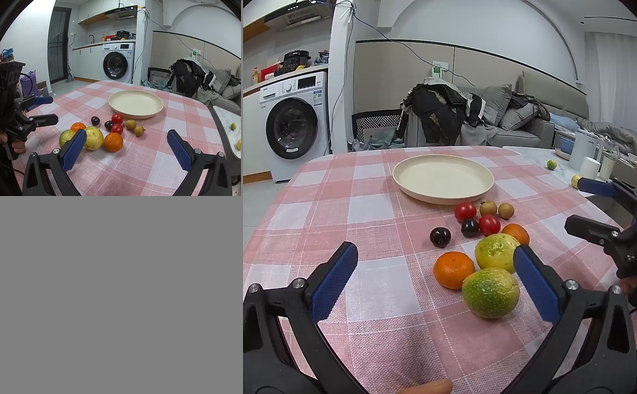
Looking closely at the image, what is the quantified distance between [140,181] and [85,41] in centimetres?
293.5

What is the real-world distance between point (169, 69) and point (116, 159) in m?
1.195

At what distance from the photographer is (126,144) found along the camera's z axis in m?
0.191

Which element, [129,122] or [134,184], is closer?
[134,184]

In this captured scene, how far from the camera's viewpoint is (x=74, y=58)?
209.0 centimetres

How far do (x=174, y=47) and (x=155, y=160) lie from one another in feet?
6.064

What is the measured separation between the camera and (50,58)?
1666 mm

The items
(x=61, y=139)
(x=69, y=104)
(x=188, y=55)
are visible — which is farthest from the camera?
(x=188, y=55)

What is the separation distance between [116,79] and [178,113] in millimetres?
1315

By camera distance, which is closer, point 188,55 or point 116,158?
point 116,158

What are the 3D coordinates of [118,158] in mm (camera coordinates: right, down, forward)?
(-6, 114, 160)

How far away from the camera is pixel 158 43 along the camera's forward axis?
59.31 inches

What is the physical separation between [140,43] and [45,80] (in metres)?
1.600

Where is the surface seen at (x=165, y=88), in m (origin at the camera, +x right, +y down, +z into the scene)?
(0.794, -0.179, 1.584)

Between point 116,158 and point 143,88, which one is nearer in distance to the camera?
point 116,158

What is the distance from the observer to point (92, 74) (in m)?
1.950

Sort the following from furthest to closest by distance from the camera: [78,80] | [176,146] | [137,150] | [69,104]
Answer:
[78,80] > [69,104] > [137,150] > [176,146]

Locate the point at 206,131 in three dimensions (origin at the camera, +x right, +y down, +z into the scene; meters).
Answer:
(0.266, 0.101, 0.200)

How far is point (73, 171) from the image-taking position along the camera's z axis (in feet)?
0.398

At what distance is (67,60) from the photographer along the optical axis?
2041 mm

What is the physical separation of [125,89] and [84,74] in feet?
6.166

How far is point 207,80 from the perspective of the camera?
0.802 metres

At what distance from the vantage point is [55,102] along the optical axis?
0.363 m
